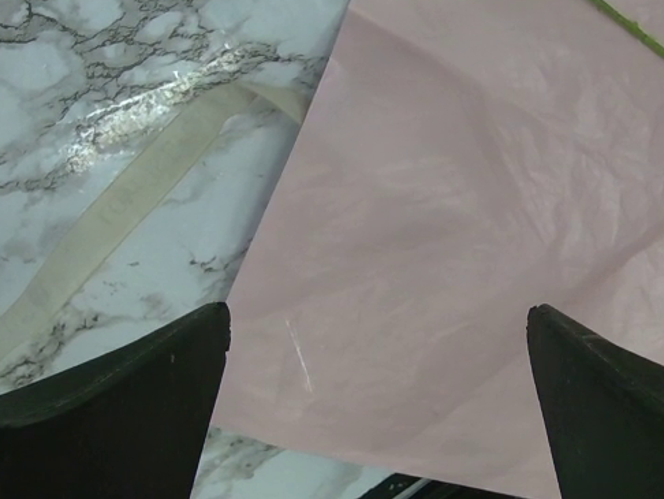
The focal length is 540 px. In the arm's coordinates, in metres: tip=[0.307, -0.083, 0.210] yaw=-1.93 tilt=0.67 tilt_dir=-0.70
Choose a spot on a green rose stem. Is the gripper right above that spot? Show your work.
Green rose stem: pixel (633, 26)
Going straight down, the gripper lands at: (308, 204)
Gap right in the image ≈ 0.217 m
Gap up in the image ≈ 0.110 m
Image right, in the arm's axes = (cos(yaw), sin(yaw)) = (cos(-1.93), sin(-1.93)) = (-0.352, -0.936)
Image up, in the arm's axes = (-sin(yaw), cos(yaw)) = (0.936, -0.352)
Move = gap right × image right + gap up × image up = 0.217 × (-0.352, -0.936) + 0.110 × (0.936, -0.352) = (0.027, -0.242) m
Target = tip + move = (0.307, -0.083) + (0.027, -0.242) = (0.334, -0.325) m
Length of the move = √(0.027² + (-0.242)²) = 0.244 m
Lined up (within 0.02 m)? 0.244 ≥ 0.02, so no
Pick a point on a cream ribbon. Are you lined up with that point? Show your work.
Cream ribbon: pixel (181, 145)
Going straight down, the gripper lands at: (308, 204)
Gap right in the image ≈ -0.071 m
Gap up in the image ≈ 0.038 m
Image right, in the arm's axes = (cos(yaw), sin(yaw)) = (cos(-1.93), sin(-1.93)) = (-0.352, -0.936)
Image up, in the arm's axes = (-sin(yaw), cos(yaw)) = (0.936, -0.352)
Move = gap right × image right + gap up × image up = -0.071 × (-0.352, -0.936) + 0.038 × (0.936, -0.352) = (0.061, 0.053) m
Target = tip + move = (0.307, -0.083) + (0.061, 0.053) = (0.368, -0.030) m
Length of the move = √(0.061² + 0.053²) = 0.081 m
Lined up (within 0.02 m)? 0.081 ≥ 0.02, so no
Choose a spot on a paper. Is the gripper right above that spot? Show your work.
Paper: pixel (499, 159)
Going straight down, the gripper lands at: (308, 204)
Gap right in the image ≈ 0.127 m
Gap up in the image ≈ 0.024 m
Image right, in the arm's axes = (cos(yaw), sin(yaw)) = (cos(-1.93), sin(-1.93)) = (-0.352, -0.936)
Image up, in the arm's axes = (-sin(yaw), cos(yaw)) = (0.936, -0.352)
Move = gap right × image right + gap up × image up = 0.127 × (-0.352, -0.936) + 0.024 × (0.936, -0.352) = (-0.022, -0.127) m
Target = tip + move = (0.307, -0.083) + (-0.022, -0.127) = (0.285, -0.210) m
Length of the move = √((-0.022)² + (-0.127)²) = 0.129 m
Lined up (within 0.02 m)? 0.129 ≥ 0.02, so no
